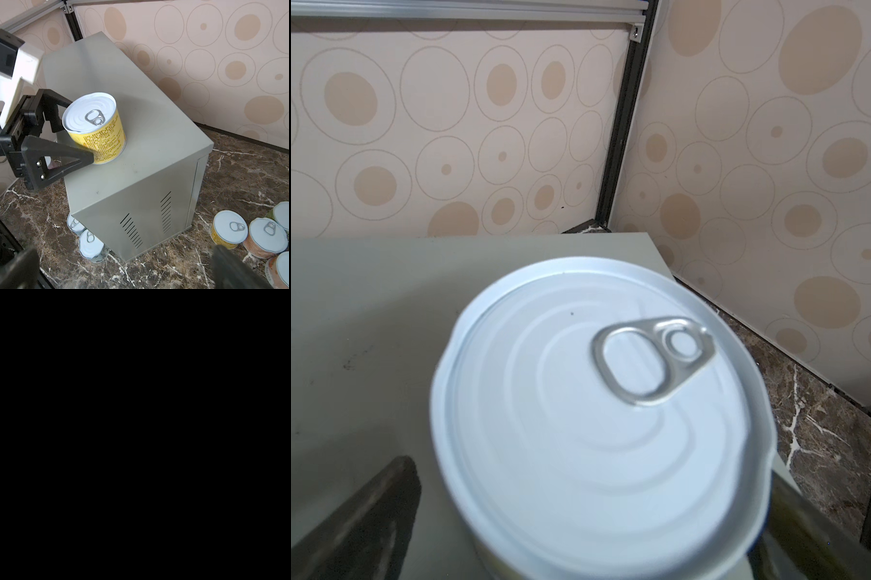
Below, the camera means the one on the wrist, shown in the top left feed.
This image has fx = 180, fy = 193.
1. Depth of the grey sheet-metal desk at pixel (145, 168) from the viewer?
0.238m
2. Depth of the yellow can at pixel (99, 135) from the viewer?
0.221m
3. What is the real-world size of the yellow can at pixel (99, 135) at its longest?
0.095m
